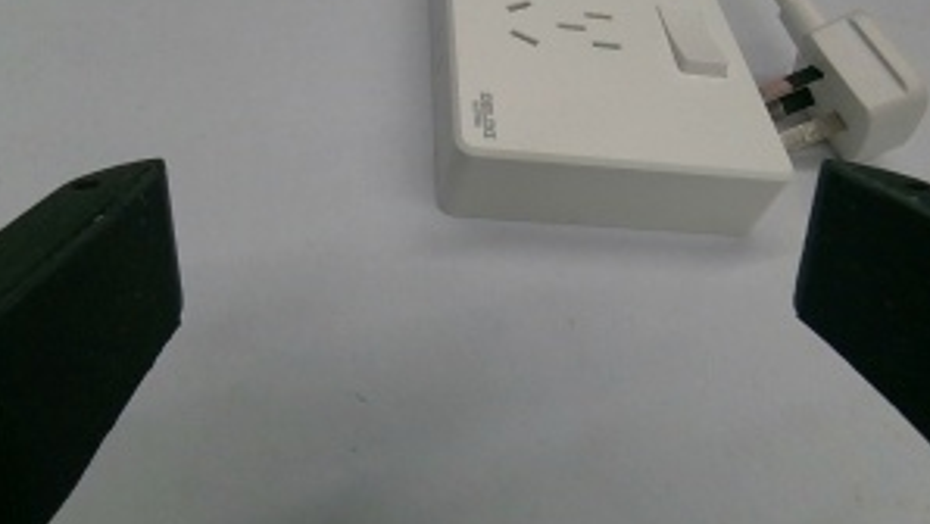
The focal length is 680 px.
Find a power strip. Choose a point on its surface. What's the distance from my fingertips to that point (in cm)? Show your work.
Where the fingertips would meet: pixel (503, 193), depth ~ 11.2 cm
Power strip: pixel (606, 129), depth ~ 16.5 cm
Ahead = object depth - fingertip depth = 16.5 - 11.2 = 5.3 cm
Right of the fingertips ~ 3.0 cm
Down from the fingertips ~ -1.5 cm
Straight-line distance = sqrt(ahead**2 + right**2 + down**2) = sqrt(5.3**2 + 3.0**2 + (-1.5)**2) = 6.3 cm
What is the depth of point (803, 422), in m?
0.152
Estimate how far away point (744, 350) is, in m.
0.162
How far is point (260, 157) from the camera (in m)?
0.176
